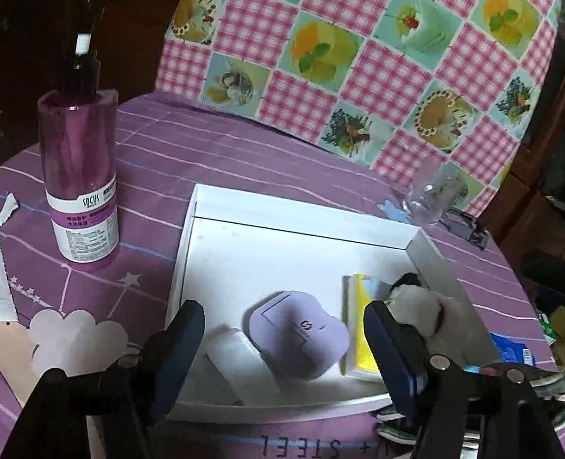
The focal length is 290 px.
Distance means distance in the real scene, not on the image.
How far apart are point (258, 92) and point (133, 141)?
0.815 ft

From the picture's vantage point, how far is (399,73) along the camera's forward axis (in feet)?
1.302

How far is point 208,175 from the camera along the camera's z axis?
13.61 inches

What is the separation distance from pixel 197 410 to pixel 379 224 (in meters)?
0.269

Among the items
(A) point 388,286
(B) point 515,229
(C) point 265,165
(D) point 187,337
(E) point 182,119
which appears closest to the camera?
(D) point 187,337

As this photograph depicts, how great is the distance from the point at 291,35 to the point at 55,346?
0.515 m

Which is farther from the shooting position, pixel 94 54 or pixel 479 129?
pixel 479 129

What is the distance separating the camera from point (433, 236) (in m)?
0.413

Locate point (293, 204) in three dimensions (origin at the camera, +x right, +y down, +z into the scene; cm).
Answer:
(1.1, -2.5, 28.1)

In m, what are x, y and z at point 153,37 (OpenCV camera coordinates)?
(-0.264, -0.394, 0.441)

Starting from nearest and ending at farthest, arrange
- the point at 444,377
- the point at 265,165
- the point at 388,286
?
the point at 444,377, the point at 388,286, the point at 265,165

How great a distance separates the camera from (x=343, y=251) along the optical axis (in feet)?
1.000

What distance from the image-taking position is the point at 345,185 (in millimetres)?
444

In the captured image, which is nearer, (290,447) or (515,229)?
(290,447)

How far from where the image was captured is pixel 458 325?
0.188 m

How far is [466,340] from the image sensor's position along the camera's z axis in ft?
0.610

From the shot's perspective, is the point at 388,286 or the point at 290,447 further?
the point at 388,286

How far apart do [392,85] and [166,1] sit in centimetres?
47.0

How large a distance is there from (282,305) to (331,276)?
0.086 meters

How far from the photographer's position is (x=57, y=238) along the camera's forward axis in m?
0.164

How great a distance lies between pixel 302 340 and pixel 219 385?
0.205ft

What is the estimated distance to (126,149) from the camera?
1.103 ft

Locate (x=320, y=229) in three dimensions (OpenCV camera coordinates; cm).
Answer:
(4.1, 0.0, 30.5)
